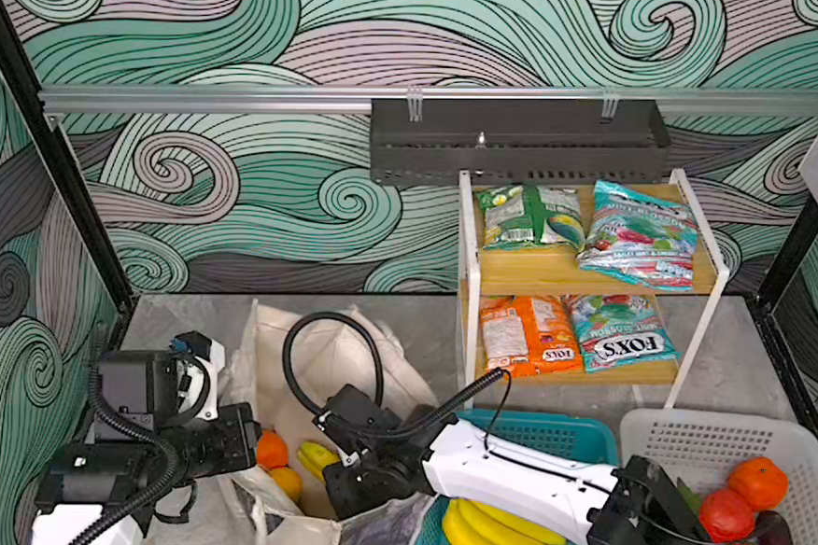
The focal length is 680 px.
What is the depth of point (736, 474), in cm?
95.3
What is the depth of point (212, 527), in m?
0.947
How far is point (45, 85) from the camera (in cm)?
96.1
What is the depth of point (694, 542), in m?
0.568
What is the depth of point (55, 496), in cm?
49.6
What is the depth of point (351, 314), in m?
0.880
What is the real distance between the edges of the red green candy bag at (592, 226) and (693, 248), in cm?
11.7
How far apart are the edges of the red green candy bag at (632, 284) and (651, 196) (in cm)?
13.5
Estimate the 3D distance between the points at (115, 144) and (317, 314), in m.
0.492
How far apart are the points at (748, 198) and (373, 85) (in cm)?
64.4
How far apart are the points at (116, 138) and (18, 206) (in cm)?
17.7
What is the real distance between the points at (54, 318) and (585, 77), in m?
0.879
